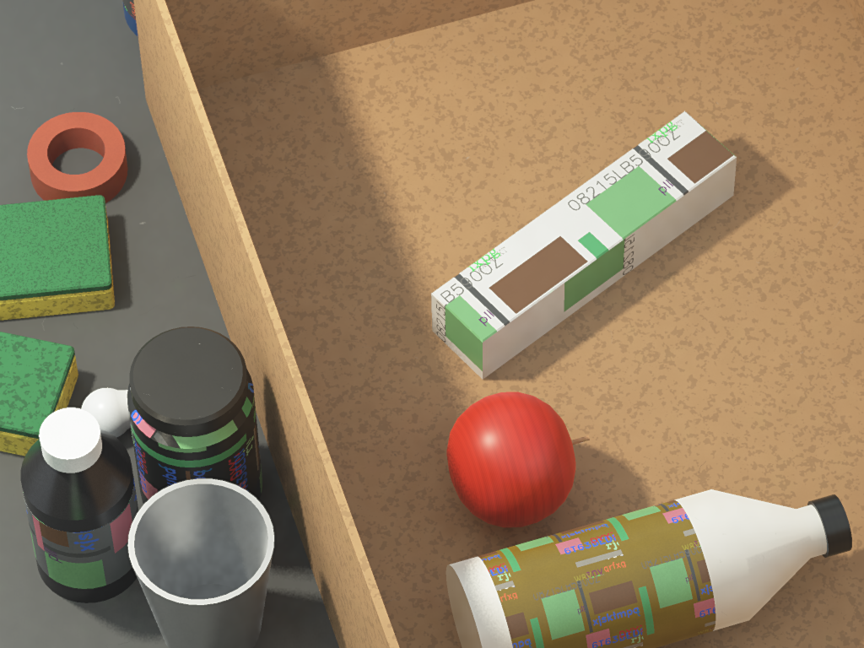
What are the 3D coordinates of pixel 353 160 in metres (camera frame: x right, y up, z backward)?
(-0.043, 0.090, -2.207)

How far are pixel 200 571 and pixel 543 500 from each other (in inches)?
7.11

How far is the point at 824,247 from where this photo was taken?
7.120 ft

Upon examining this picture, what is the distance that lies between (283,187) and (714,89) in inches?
9.79

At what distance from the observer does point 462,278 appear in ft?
6.95

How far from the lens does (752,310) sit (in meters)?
2.15

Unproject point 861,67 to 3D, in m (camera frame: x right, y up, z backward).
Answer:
(0.241, 0.144, -2.237)

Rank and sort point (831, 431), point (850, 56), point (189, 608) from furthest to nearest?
1. point (850, 56)
2. point (831, 431)
3. point (189, 608)

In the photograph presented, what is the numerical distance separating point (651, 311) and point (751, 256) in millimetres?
66

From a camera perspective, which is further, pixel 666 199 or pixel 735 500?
pixel 666 199

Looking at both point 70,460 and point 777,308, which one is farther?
point 777,308

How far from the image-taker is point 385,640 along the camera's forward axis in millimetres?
1857

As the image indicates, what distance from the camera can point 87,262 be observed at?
214.4cm

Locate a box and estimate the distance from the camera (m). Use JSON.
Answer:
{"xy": [583, 245], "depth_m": 2.128}

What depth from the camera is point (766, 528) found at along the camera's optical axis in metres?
2.00

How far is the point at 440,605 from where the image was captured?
6.727ft

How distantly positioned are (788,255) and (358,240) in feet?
0.77

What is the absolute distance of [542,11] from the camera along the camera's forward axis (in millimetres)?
2263
